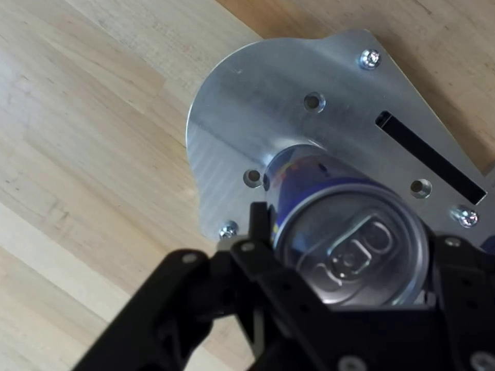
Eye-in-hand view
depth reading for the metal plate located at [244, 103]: 268 millimeters.
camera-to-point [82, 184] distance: 313 millimeters.
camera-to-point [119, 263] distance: 326 millimeters.
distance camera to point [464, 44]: 266 millimeters.
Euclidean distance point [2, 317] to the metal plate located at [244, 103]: 292 millimeters.
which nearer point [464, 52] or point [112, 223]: Point [464, 52].
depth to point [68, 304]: 339 millimeters.
